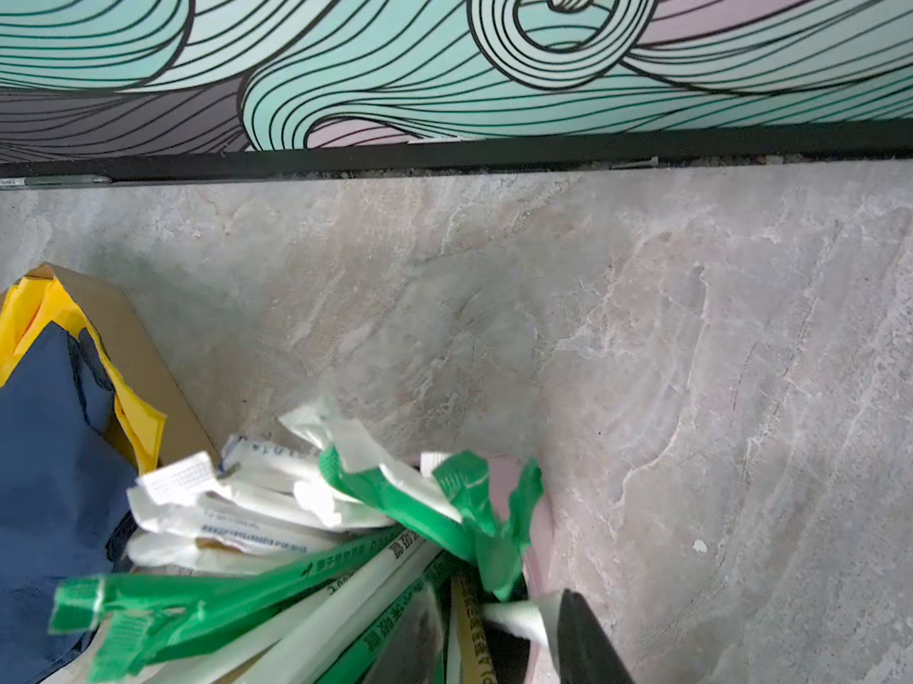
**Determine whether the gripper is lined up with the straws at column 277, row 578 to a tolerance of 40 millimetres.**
No

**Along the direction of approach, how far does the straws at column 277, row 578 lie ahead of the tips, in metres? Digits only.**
0.029

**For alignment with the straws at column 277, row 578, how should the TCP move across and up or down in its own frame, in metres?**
0.065 to the left, 0.023 down

